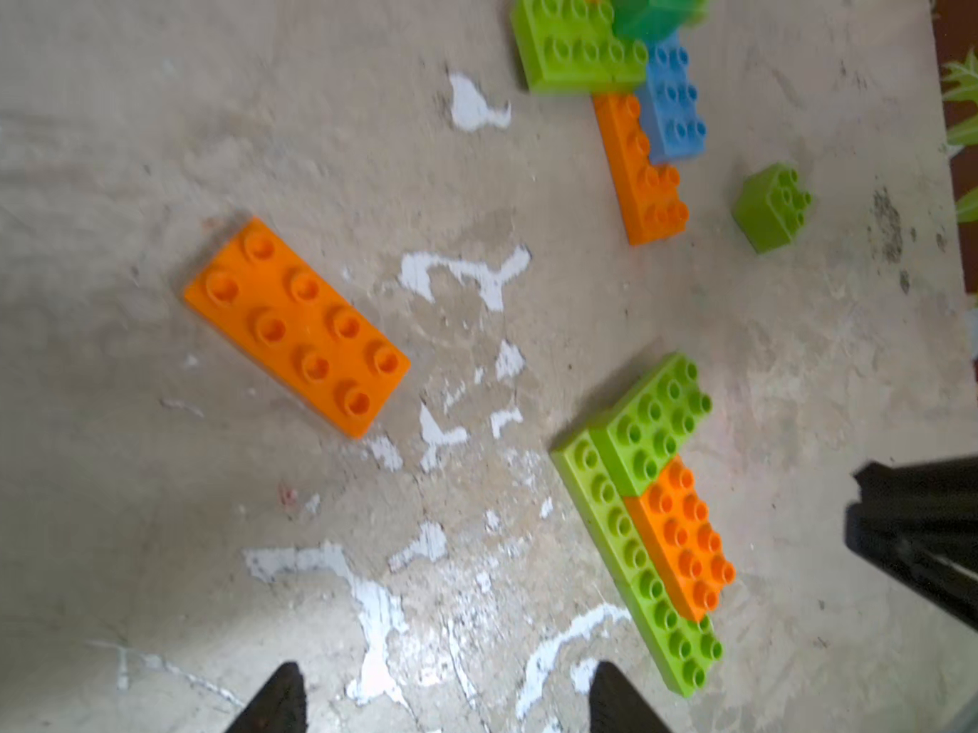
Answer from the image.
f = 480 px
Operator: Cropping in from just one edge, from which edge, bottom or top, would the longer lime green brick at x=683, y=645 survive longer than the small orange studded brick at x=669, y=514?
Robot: Top
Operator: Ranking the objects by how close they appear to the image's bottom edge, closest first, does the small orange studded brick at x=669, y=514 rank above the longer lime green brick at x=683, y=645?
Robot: No
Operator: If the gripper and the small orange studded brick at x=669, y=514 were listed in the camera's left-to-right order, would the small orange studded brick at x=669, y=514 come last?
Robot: Yes
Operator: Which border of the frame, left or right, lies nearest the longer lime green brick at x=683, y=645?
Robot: Right
